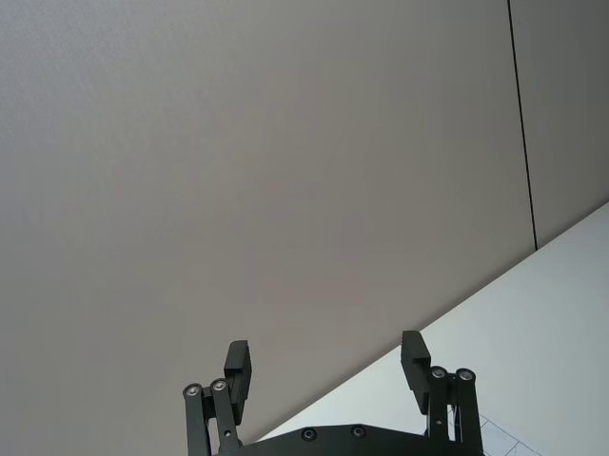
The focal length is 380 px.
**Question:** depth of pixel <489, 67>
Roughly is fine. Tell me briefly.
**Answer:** The camera is separated from pixel <489, 67> by 37 centimeters.

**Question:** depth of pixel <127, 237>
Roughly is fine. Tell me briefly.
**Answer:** The distance between the lens and pixel <127, 237> is 25 centimeters.

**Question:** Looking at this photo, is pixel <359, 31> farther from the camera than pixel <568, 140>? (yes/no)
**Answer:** no

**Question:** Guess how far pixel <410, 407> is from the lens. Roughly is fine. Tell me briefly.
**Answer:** From the lens, pixel <410, 407> is about 32 centimeters away.

